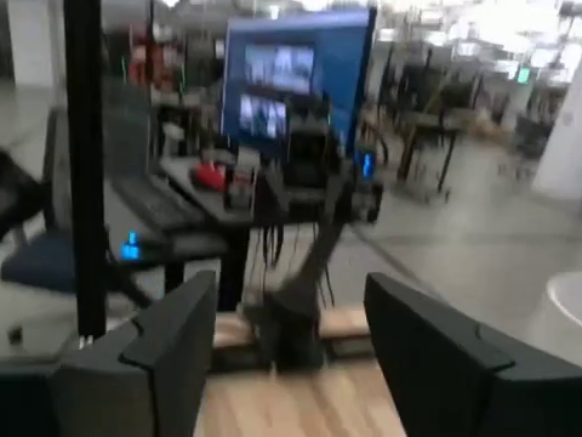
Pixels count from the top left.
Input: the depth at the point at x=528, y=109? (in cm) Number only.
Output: 542
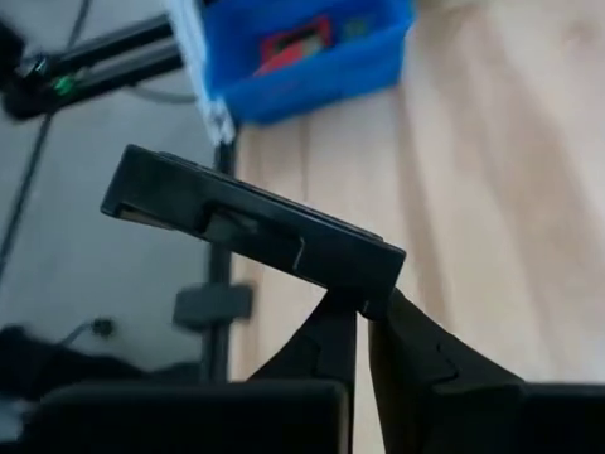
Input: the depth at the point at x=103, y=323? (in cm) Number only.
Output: 135
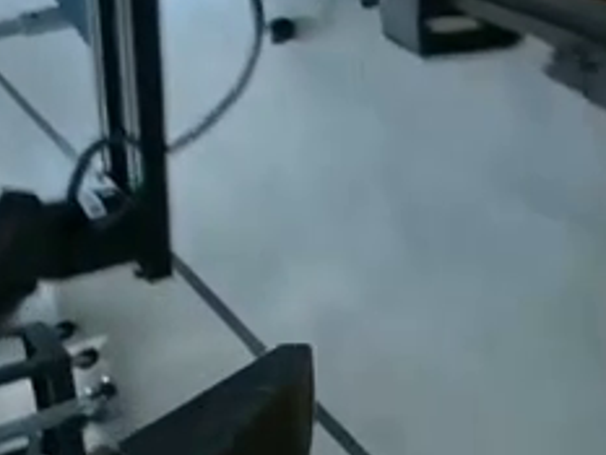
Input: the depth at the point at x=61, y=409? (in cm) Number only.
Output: 399
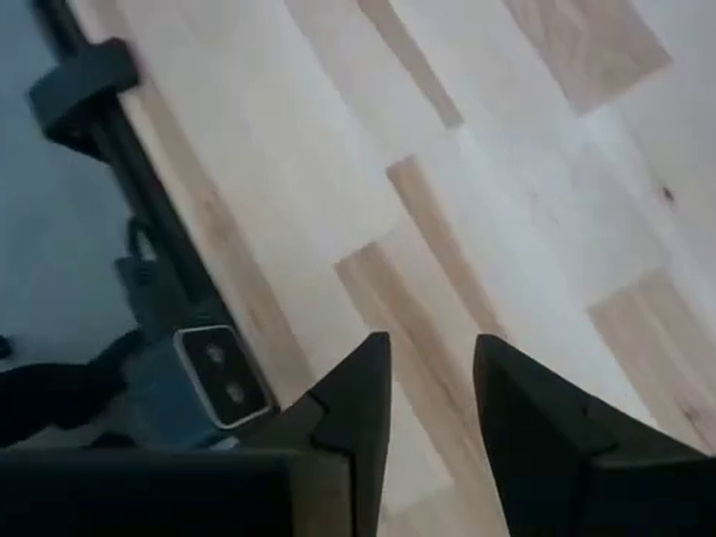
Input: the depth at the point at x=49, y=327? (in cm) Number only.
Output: 120
